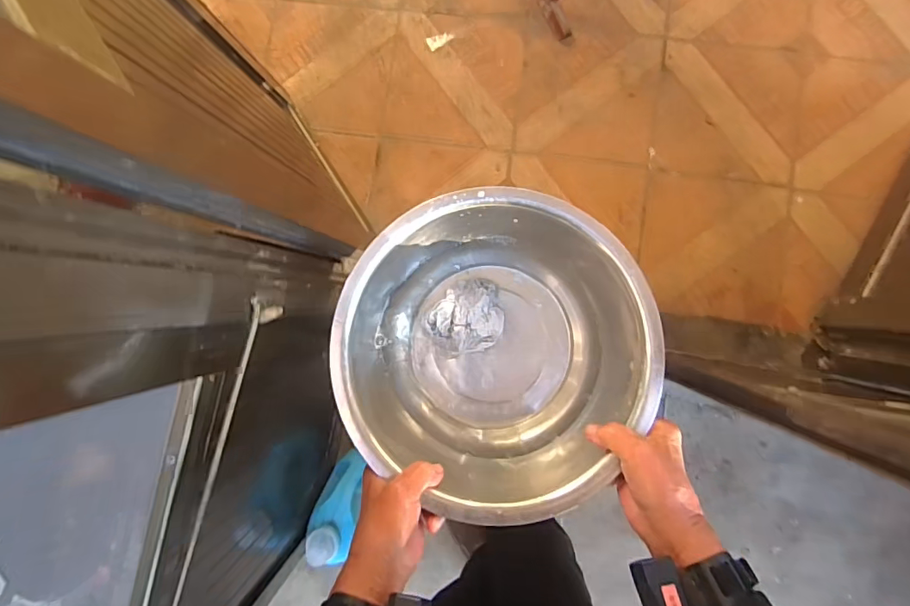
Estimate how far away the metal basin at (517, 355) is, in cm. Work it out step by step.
Endpoints: (495, 187), (495, 526)
Physical span ≈ 39.3 cm
Span in the image = 526 - 187 = 339 px
Focal length ≈ 480 px
Depth = focal length * physical span / span in the image = 480 * 39.3 / 339 = 55.6 cm
